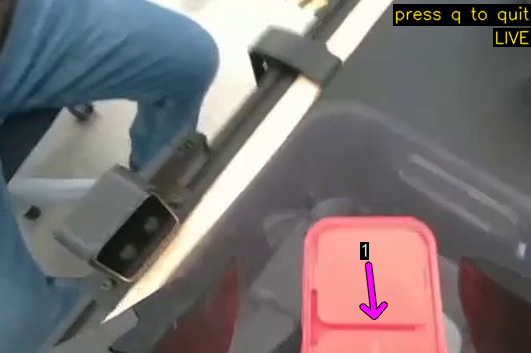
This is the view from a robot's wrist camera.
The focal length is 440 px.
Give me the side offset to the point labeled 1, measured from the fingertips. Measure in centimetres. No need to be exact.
Right 1 centimeter.

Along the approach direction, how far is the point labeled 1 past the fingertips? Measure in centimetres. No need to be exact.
3 centimeters.

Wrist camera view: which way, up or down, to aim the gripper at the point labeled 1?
Down.

